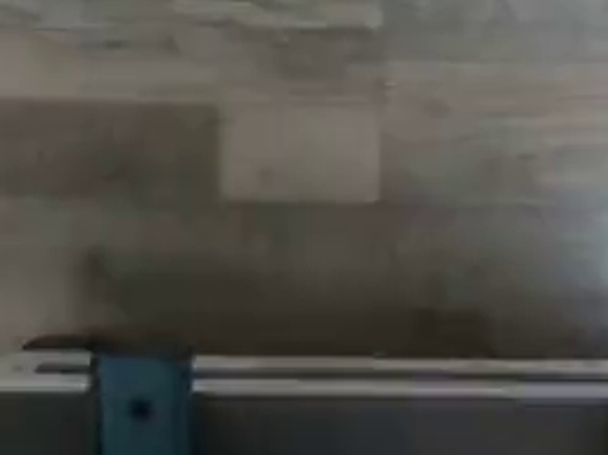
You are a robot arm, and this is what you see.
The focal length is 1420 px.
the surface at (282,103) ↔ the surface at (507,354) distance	0.221 metres
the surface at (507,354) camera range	0.951 metres
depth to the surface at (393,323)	0.949 metres
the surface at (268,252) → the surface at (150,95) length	0.130 metres
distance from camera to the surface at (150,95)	0.938 metres
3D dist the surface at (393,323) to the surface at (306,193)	0.103 metres
